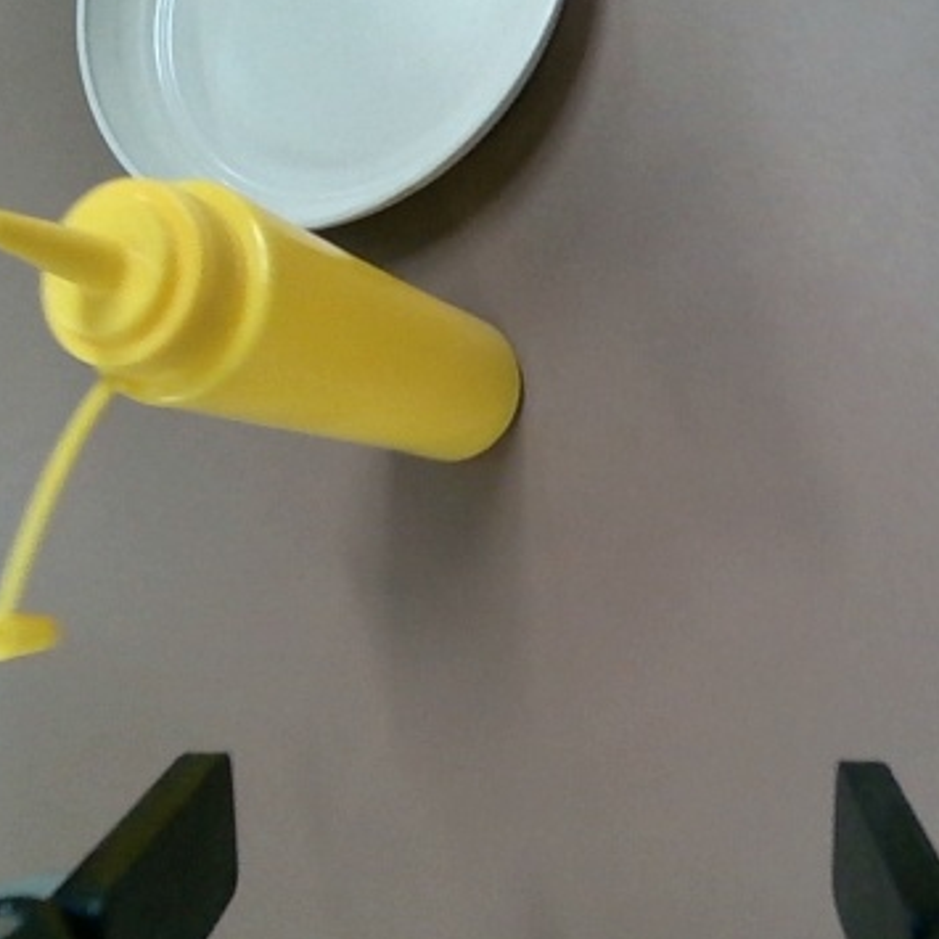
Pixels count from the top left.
**If I'm the end effector, what's the offset to the yellow squeeze bottle from my fingertips?**
Left by 6.6 cm, up by 7.5 cm, forward by 4.2 cm.

